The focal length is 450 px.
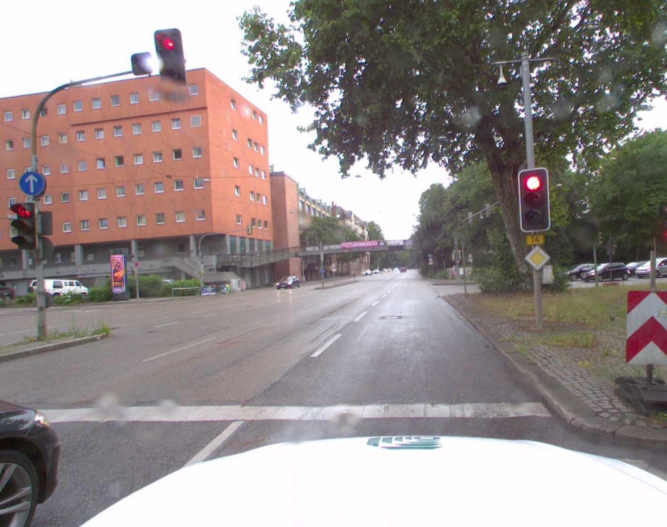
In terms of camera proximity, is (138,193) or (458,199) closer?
(458,199)

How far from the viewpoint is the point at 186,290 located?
48.3 metres

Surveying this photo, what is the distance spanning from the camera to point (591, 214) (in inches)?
2314

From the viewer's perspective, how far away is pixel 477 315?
41.4 ft

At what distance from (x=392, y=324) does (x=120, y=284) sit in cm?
3849

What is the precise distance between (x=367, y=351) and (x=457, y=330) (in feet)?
10.2

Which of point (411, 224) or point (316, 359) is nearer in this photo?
point (316, 359)

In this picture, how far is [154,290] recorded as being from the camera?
158ft

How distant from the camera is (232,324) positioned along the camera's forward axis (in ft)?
47.4

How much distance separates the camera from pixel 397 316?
47.4ft

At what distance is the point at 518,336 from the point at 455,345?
1243 millimetres

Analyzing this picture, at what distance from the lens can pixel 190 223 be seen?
5998 centimetres

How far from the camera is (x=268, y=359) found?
806 centimetres

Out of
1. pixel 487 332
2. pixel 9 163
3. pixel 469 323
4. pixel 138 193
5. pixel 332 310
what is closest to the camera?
pixel 487 332

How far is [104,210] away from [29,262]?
1723 cm

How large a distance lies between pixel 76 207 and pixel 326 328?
62454 millimetres

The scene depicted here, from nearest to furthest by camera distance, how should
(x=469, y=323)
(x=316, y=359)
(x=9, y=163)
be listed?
(x=316, y=359) → (x=469, y=323) → (x=9, y=163)

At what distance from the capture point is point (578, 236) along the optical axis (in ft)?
196

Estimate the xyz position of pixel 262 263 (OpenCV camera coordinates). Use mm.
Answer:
(-9252, 77, 63612)

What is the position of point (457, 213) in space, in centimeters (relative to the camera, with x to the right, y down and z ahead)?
(2050, -796, 7136)

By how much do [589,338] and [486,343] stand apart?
6.19 feet

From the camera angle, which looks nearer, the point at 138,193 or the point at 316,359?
the point at 316,359

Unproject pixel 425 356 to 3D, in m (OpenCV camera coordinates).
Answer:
(1.62, 1.59, 7.63)
